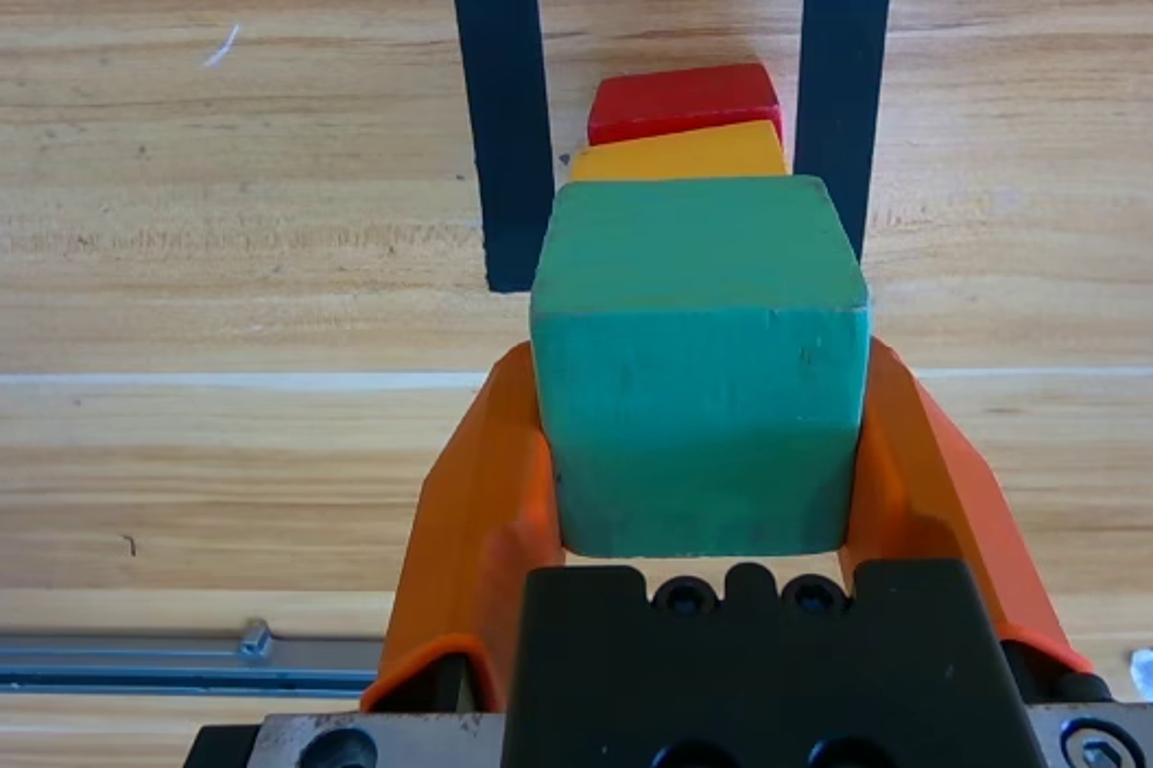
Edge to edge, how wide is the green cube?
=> That'd be about 4.1 centimetres.
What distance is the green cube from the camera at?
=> 10.6 centimetres.
